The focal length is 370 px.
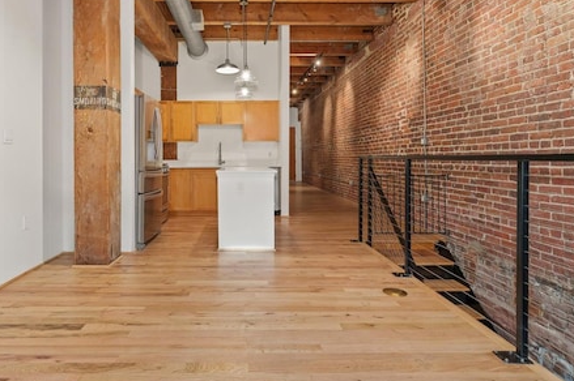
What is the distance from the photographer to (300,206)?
27.2 feet

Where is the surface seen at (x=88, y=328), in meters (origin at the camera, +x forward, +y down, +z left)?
(2.43, 0.91, 1.32)

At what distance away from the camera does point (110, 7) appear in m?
3.52

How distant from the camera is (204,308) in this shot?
2801 millimetres

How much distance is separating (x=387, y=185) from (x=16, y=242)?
5.49 m

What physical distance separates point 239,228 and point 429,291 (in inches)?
84.4

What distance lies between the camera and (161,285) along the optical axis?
3233 millimetres

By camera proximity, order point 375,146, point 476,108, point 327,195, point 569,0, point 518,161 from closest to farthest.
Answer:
point 518,161 < point 569,0 < point 476,108 < point 375,146 < point 327,195

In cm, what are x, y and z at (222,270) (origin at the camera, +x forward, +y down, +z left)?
(370, 78, 65)

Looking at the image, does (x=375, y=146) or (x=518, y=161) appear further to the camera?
(x=375, y=146)

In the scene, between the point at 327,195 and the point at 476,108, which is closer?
the point at 476,108

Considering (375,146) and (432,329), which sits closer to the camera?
(432,329)

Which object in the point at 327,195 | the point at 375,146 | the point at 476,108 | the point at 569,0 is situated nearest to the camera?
the point at 569,0

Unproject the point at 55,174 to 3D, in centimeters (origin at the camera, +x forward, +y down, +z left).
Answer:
(388, -18, 257)

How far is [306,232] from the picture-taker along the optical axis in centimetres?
552

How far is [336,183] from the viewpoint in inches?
418

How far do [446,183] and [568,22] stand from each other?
2246mm

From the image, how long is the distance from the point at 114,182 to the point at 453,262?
12.8ft

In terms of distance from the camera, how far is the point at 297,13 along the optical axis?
6273mm

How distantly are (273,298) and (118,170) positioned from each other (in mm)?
2168

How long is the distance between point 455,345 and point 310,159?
12.0 m

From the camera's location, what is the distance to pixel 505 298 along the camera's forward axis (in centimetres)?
409

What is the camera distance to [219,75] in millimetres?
7474
